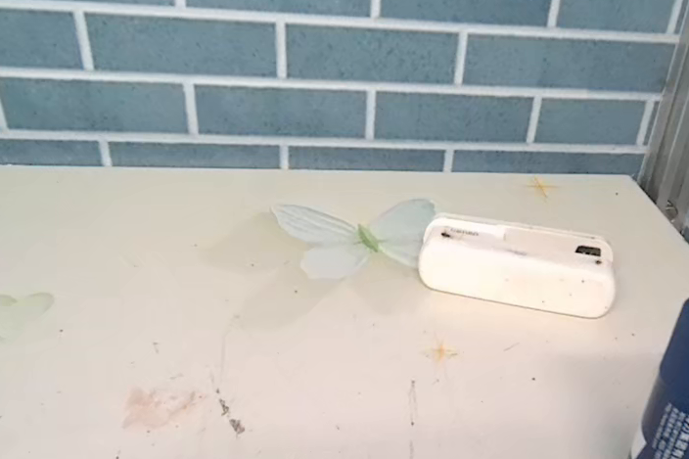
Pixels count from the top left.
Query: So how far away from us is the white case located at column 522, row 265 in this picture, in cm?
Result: 35.5 cm.
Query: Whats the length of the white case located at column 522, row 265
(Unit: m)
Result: 0.103 m.
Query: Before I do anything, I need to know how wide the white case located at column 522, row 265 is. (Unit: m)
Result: 0.043 m.
